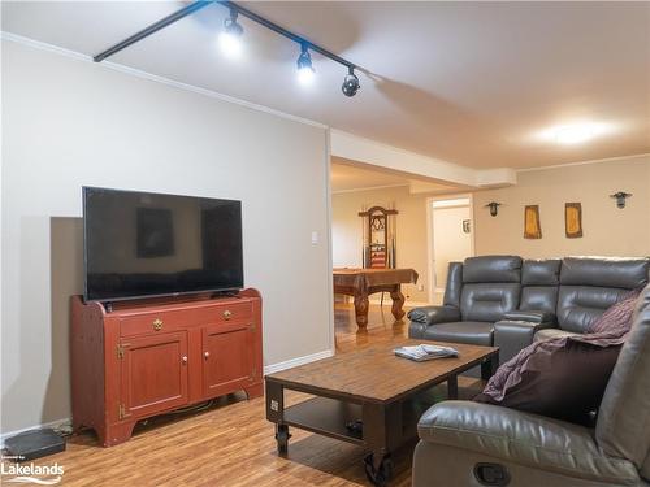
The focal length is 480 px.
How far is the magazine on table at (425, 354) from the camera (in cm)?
279.2
